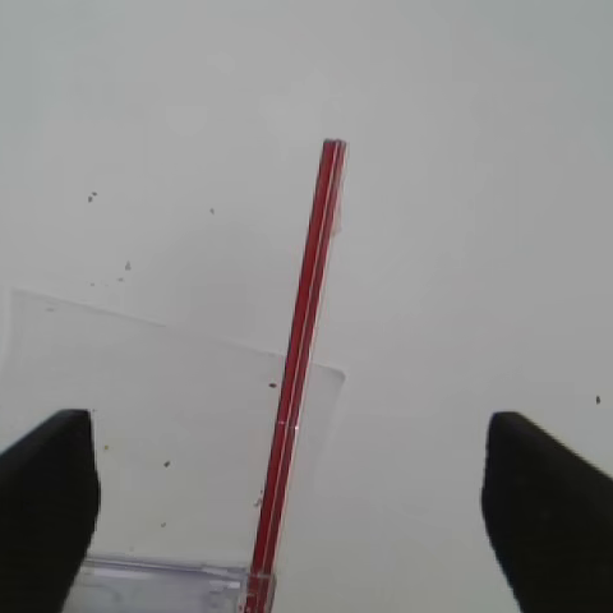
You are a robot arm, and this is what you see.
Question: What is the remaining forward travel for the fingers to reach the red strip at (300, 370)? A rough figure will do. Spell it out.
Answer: sixteen centimetres

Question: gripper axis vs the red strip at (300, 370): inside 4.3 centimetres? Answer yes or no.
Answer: no

